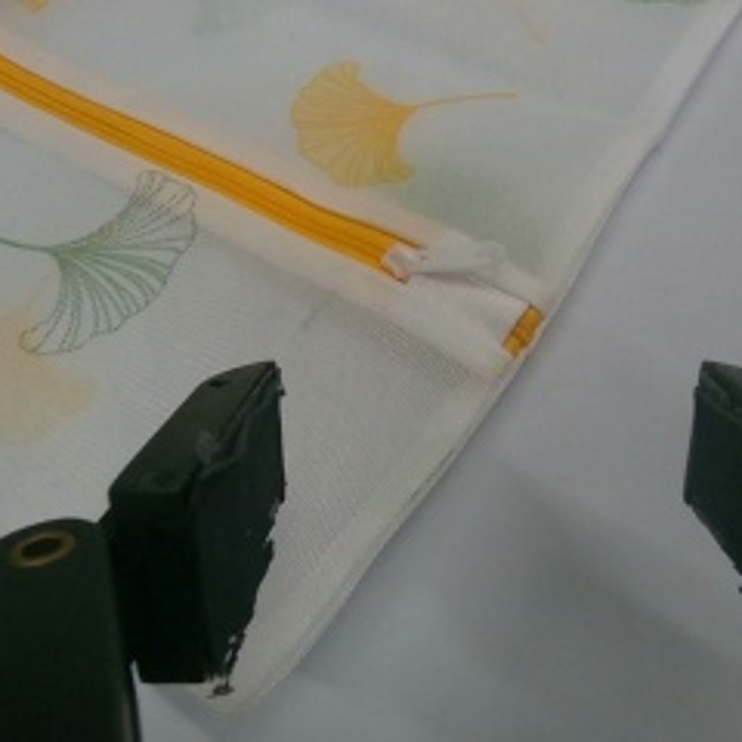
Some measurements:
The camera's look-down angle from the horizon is 61 deg.
